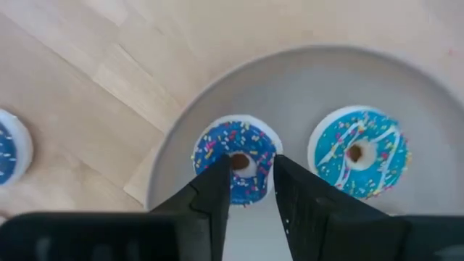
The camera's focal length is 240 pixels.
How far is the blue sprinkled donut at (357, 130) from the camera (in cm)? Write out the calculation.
Physical size ≈ 4.8 cm
Opposite edges: (318, 125), (400, 175)
Apparent size = sqrt((400 - 318)^2 + (175 - 125)^2) = 96 px
Depth = focal length * physical size / apparent size = 240 * 4.8 / 96 = 12.0 cm
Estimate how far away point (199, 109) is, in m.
0.13
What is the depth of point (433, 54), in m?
0.13
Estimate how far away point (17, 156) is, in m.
0.13
